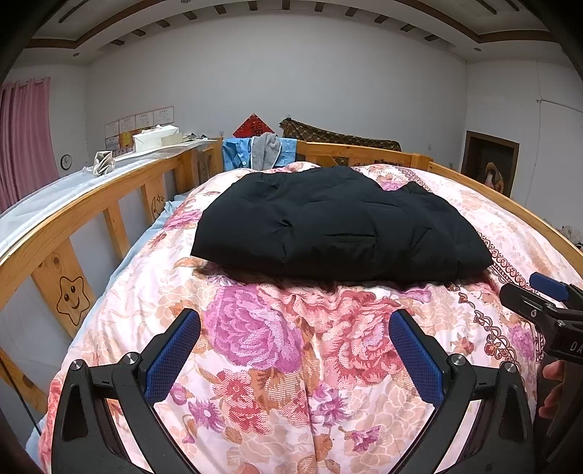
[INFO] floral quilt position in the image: (x=277, y=346)
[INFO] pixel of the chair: Not in the image.
